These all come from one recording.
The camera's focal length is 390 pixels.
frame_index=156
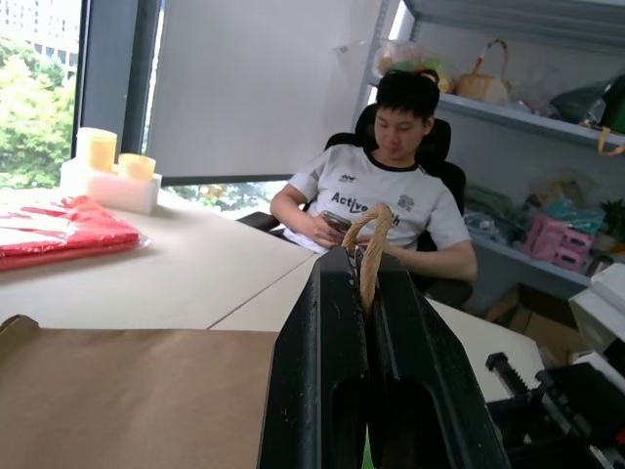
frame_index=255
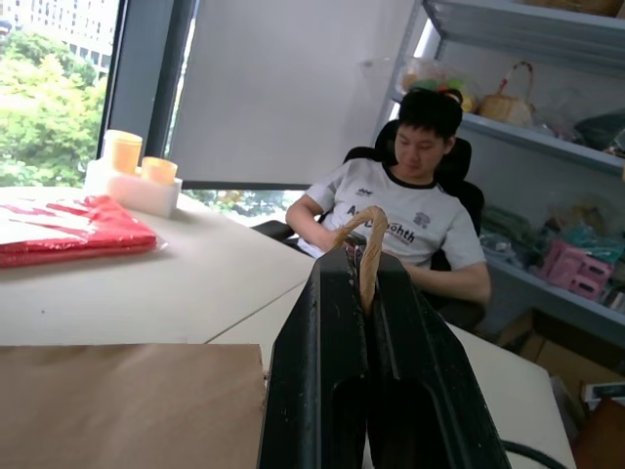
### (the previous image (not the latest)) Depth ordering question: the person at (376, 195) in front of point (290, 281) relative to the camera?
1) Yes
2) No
2

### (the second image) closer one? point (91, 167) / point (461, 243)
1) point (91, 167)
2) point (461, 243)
1

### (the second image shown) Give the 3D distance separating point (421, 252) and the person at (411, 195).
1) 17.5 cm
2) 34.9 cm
1

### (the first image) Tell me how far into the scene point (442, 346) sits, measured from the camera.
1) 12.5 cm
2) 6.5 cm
2

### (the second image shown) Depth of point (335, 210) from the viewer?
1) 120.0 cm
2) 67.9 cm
1

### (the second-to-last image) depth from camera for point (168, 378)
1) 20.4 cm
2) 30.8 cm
2

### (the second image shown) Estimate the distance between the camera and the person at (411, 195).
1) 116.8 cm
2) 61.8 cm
1

